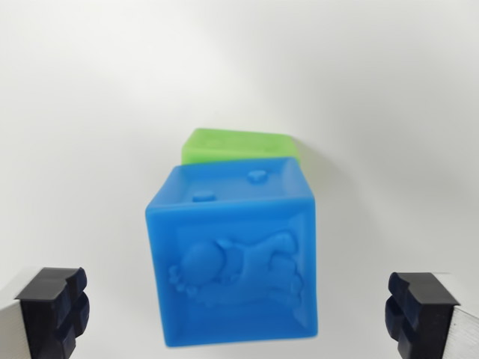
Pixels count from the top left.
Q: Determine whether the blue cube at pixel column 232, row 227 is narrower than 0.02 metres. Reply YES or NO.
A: NO
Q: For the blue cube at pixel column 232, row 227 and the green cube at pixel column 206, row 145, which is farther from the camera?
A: The green cube
